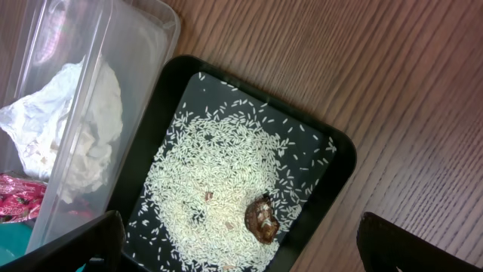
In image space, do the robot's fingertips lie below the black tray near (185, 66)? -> Yes
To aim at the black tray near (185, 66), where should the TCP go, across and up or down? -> Left by 5.4 cm and up by 3.2 cm
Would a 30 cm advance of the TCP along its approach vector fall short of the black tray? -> No
